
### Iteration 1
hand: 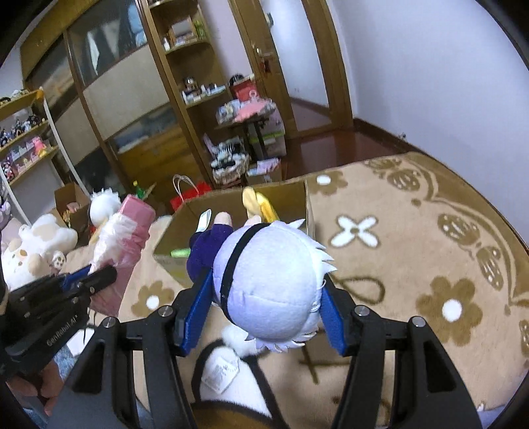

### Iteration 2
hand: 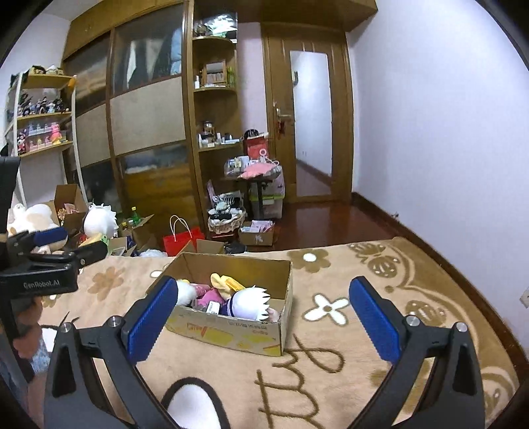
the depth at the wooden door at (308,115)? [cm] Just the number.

184.3

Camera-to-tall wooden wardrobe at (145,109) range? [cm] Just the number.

112.9

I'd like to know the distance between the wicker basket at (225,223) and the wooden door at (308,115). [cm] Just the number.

136.6

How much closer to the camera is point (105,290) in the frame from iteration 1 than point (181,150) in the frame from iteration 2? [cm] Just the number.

123.3

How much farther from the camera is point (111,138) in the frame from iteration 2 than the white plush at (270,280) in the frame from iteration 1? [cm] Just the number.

107.7

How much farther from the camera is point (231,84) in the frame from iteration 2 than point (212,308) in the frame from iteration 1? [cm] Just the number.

98.5

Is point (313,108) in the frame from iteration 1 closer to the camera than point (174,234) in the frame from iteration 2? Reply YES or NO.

NO

